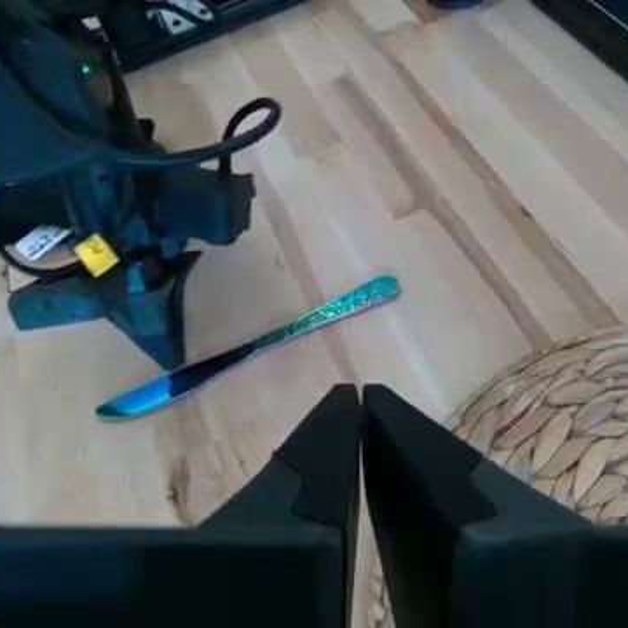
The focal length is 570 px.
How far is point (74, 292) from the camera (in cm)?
27.7
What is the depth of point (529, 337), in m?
0.359
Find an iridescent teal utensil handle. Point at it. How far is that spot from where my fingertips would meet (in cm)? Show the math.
Where the fingertips would meet: pixel (365, 404), depth ≈ 10.9 cm
Iridescent teal utensil handle: pixel (143, 400), depth ≈ 38.6 cm
Ahead = object depth - fingertip depth = 38.6 - 10.9 = 27.7 cm
Right of the fingertips ≈ -12.5 cm
Down from the fingertips ≈ 4.4 cm
Distance = √(ahead² + right² + down²) = √(27.7² + (-12.5)² + 4.4²) = 30.7 cm
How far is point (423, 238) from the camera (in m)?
0.416
